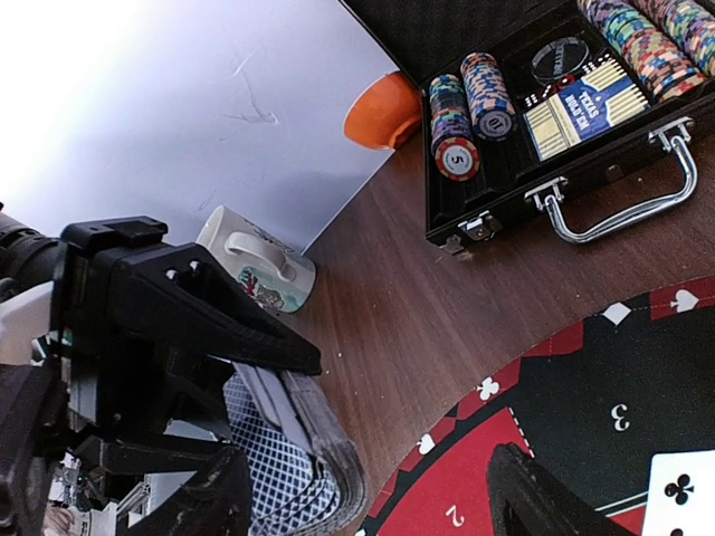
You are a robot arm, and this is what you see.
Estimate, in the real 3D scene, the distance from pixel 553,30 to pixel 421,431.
14.9 in
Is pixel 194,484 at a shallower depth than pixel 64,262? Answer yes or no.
yes
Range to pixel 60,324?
4.2 in
